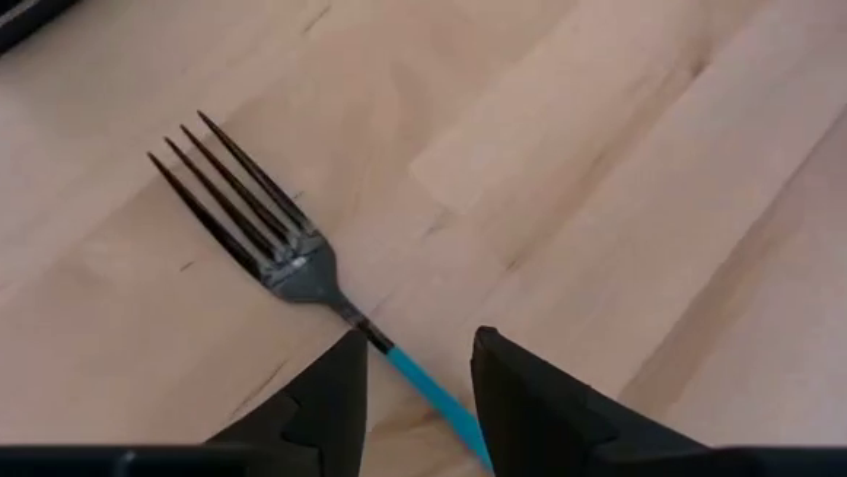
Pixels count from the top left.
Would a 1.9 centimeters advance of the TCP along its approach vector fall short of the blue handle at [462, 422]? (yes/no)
No.
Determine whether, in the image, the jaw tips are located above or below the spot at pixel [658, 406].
Above.
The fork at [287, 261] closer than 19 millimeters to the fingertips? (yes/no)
No.
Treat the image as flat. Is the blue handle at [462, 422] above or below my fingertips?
Below.
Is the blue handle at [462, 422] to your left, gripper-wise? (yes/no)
No.
